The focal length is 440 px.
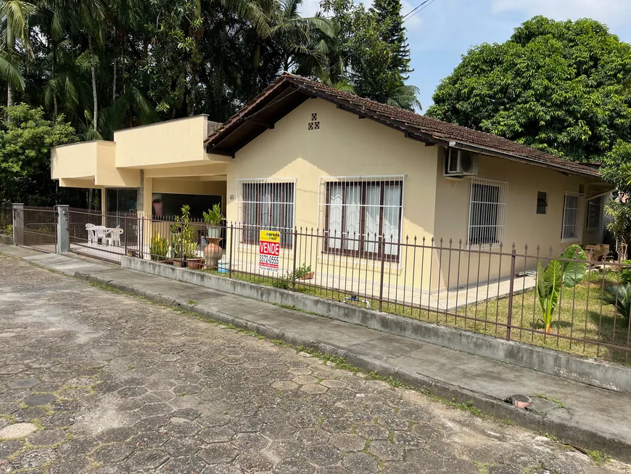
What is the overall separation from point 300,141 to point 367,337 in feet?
18.0

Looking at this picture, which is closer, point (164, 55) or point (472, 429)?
point (472, 429)

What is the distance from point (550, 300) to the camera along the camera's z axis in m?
5.47

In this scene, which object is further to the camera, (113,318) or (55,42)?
(55,42)

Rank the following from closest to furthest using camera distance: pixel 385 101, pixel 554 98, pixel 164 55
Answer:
pixel 554 98, pixel 164 55, pixel 385 101

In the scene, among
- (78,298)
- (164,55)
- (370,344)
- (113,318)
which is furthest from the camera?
(164,55)

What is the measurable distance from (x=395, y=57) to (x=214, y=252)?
2116 centimetres

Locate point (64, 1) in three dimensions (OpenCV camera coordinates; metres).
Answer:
(-9.18, -8.61, 16.12)

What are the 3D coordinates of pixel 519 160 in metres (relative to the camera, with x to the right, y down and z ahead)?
(3.79, -1.41, 8.19)

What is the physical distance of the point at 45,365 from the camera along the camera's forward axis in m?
4.88

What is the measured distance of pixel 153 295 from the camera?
27.1 feet

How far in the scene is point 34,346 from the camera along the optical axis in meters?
5.49

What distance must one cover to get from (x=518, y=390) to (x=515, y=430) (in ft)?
1.95

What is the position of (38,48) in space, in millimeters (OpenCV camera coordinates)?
(-12291, -8323, 19562)

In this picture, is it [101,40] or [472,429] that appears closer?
[472,429]

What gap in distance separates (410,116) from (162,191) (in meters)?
9.09

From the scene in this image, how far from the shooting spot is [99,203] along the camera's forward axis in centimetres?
1895

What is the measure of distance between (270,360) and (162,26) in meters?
15.8

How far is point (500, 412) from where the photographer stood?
13.1 feet

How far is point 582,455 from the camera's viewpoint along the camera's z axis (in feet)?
11.3

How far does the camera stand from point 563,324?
253 inches

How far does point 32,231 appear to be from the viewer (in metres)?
15.1

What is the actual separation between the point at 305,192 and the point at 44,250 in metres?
9.82
